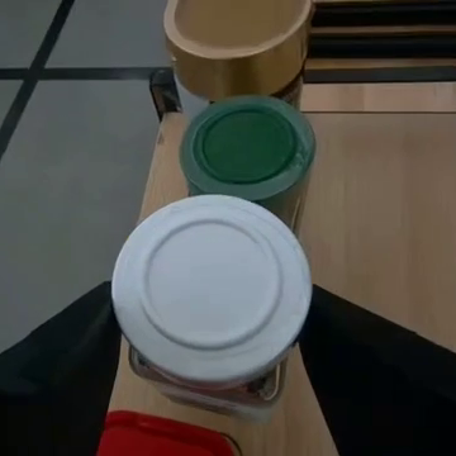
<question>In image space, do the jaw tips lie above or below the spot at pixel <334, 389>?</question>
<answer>Above.</answer>
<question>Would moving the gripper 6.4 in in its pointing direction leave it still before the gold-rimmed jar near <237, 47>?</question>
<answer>No.</answer>
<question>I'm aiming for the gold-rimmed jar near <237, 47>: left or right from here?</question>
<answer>Right.</answer>
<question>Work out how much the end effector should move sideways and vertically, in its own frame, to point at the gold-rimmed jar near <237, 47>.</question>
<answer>Right 0.6 in, up 2.7 in.</answer>
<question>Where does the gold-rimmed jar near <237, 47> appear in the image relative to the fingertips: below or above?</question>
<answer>Above.</answer>
